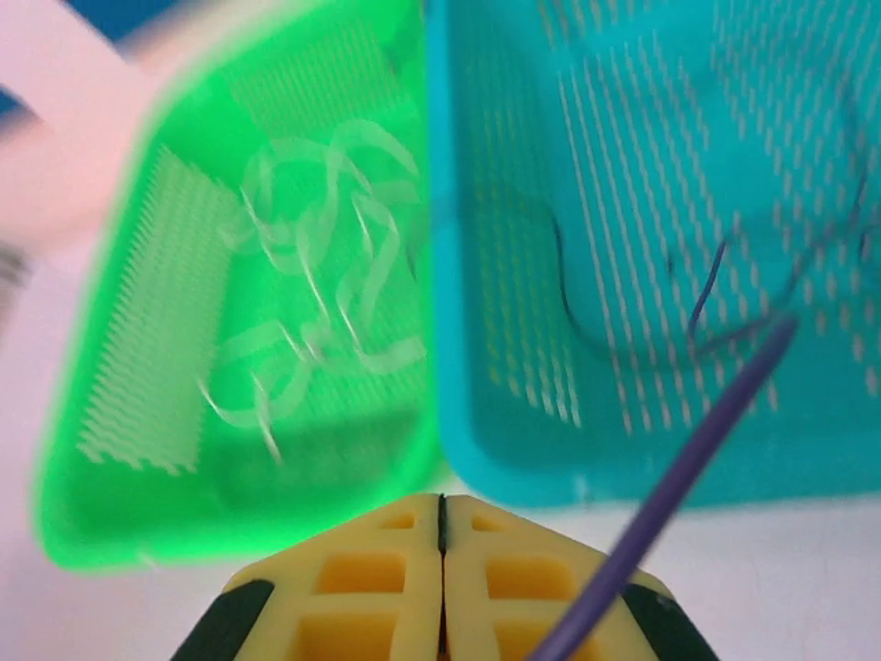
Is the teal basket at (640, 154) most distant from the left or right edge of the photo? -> left
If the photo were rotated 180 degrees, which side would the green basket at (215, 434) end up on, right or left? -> right
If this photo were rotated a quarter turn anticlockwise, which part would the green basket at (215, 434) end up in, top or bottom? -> bottom
